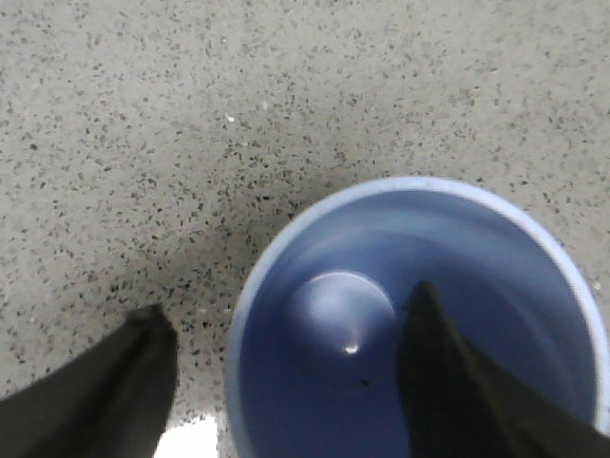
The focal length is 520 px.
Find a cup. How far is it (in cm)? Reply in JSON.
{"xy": [317, 421], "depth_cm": 16.1}
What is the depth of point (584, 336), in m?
0.110
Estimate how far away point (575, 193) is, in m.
0.224
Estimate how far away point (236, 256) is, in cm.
21.1
